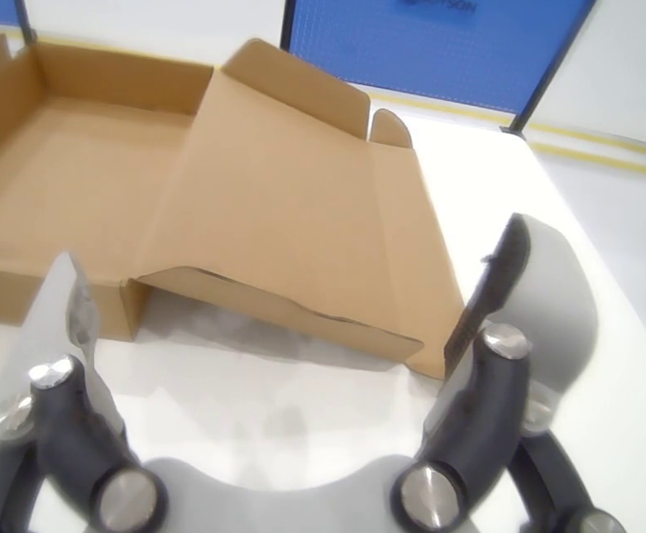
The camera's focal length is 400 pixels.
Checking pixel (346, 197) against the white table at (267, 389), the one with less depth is the white table at (267, 389).
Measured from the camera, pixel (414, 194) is 458 millimeters away.
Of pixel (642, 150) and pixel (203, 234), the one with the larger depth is pixel (642, 150).
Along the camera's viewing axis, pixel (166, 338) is 286 millimeters out.
